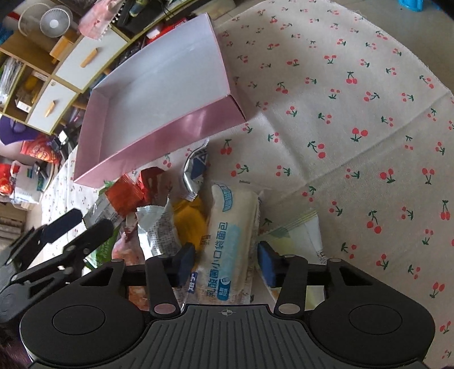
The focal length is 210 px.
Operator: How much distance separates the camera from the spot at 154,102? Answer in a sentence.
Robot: I'd say 27.4 cm.
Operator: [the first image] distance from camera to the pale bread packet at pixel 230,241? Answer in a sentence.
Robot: It's roughly 14.6 cm from the lens.
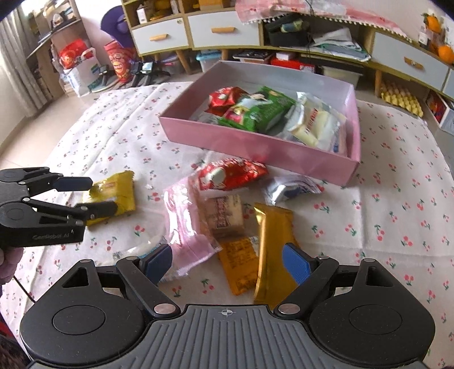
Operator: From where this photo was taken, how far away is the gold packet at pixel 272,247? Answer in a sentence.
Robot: It's 17.2 cm away.
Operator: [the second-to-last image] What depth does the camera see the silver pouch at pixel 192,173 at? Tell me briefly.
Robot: Somewhere near 19.3 cm.
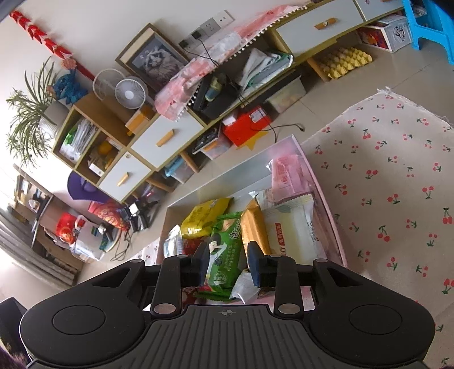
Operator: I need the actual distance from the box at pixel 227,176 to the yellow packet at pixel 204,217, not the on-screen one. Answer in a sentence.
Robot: They're about 7.4 cm apart.
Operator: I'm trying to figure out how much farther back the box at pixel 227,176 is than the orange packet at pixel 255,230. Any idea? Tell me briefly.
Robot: Looks like 11.8 cm.
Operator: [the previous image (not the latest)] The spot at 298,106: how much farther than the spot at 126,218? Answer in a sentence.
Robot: Depth difference is 3.6 cm.
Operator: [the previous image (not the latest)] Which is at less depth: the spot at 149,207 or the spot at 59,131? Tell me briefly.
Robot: Going with the spot at 149,207.
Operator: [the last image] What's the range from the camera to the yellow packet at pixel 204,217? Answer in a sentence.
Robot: I'd say 29.2 cm.
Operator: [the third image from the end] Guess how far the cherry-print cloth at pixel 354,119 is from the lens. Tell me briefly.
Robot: Somewhere near 15.7 cm.
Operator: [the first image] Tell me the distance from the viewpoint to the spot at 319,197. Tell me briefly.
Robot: 16.0 cm, roughly.
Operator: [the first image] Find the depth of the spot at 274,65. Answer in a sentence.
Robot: The spot at 274,65 sits about 20.5 cm away.
